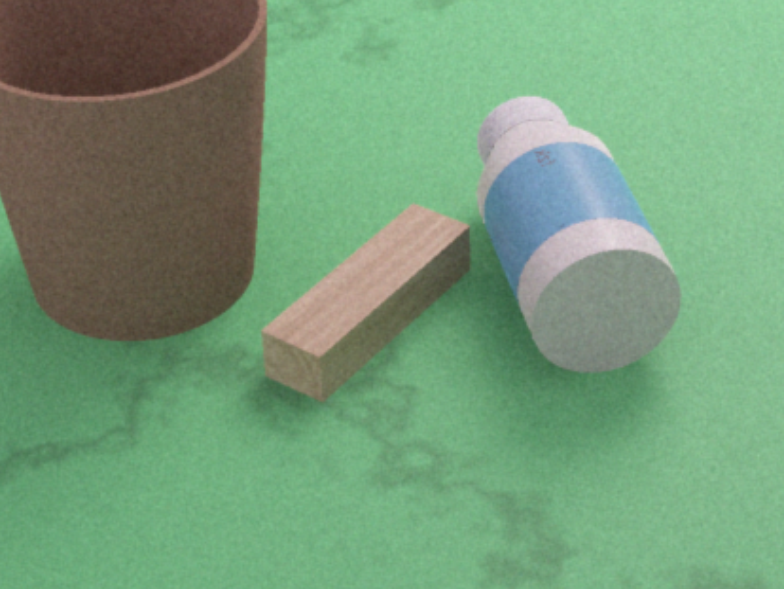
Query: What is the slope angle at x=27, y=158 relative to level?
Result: Approx. 84°
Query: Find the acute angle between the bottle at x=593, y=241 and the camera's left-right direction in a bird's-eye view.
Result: Approx. 78°
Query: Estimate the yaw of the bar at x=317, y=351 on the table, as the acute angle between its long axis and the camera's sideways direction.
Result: Approx. 54°
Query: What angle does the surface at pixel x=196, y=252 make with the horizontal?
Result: Approx. 83°
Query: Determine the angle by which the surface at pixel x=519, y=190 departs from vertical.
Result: Approx. 49°
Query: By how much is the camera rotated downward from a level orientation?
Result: Approx. 38°
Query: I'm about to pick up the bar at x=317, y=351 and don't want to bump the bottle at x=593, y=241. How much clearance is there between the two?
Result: Approx. 0.2 in
